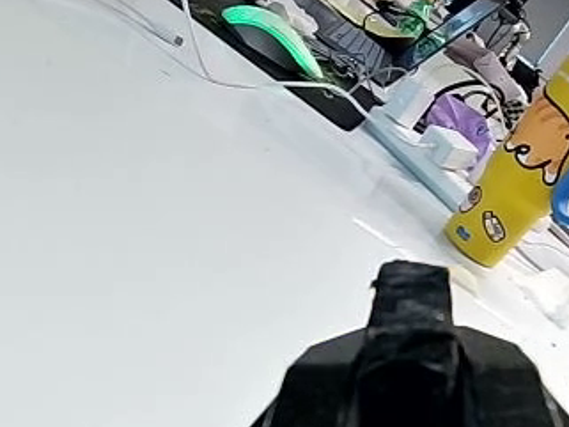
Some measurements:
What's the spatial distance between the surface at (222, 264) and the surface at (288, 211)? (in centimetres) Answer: 10.1 centimetres
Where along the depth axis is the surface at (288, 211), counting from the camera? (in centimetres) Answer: 37.7 centimetres
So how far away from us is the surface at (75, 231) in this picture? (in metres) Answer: 0.254 metres
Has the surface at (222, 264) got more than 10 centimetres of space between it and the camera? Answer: yep
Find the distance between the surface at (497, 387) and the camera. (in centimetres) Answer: 6.4 centimetres
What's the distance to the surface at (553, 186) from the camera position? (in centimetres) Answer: 45.6 centimetres
